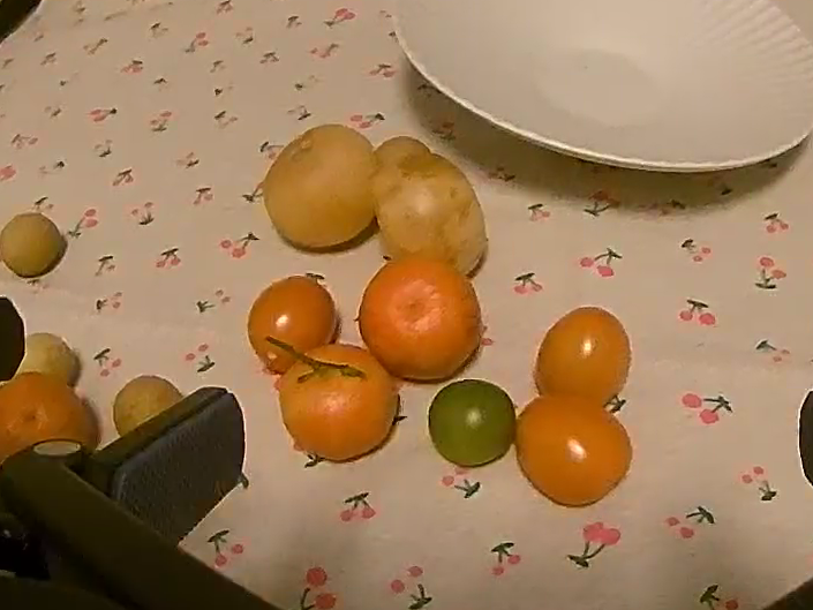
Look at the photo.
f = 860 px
**Counting pixel rows from the top of the image, which of the yellowish fruit at (x=320, y=183) or the green fruit at (x=473, y=418) has the higher row index?**
The green fruit.

**Suppose a pointer is wrongly resting on the yellowish fruit at (x=320, y=183) instead of the green fruit at (x=473, y=418). To fix it, should it slide right or left in the picture?**
Right.

**Seen from behind a backlit sign showing this photo, does the green fruit at (x=473, y=418) appear to the left or right of the yellowish fruit at (x=320, y=183)?**
Left.

